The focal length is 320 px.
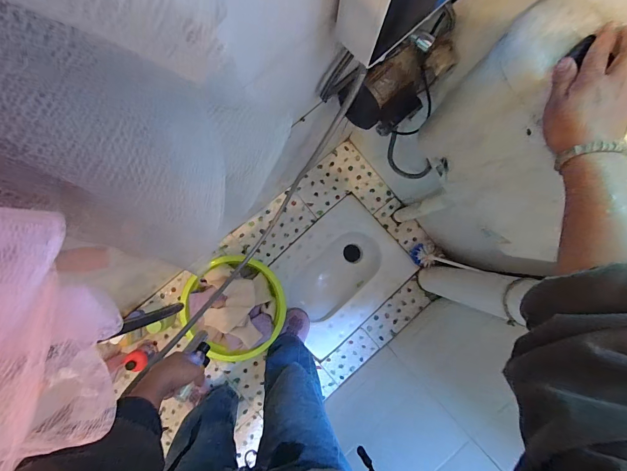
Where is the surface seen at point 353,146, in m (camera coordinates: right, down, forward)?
(0.155, -0.350, 1.267)

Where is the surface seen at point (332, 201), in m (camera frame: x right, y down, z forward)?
(0.076, -0.133, 1.288)

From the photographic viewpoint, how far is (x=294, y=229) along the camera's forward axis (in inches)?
49.54

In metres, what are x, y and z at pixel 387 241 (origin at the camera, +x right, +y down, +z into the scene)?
(0.298, 0.026, 1.305)

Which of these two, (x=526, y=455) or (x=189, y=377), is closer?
(x=526, y=455)

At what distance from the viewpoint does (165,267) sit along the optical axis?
115.9cm

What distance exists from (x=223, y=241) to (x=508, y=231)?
922mm

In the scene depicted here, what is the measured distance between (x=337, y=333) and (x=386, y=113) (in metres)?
0.889

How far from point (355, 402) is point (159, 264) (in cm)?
84.1

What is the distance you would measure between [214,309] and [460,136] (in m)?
0.893

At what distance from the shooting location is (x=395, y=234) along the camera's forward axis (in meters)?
1.295

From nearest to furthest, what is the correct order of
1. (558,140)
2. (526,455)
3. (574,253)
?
(526,455) < (574,253) < (558,140)

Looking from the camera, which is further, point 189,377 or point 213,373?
point 213,373

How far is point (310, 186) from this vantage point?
4.149 feet

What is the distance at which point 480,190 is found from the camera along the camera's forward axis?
23.43 inches

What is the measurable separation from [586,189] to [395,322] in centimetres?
104.7

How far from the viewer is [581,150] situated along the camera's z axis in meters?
0.317

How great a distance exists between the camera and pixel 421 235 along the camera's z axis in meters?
1.277

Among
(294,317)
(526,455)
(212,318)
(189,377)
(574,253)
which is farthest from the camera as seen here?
(294,317)

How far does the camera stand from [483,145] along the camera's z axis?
52.1cm

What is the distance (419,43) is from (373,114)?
0.146 metres

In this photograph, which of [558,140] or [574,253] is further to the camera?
[558,140]

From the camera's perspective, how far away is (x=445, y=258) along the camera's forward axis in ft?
3.938
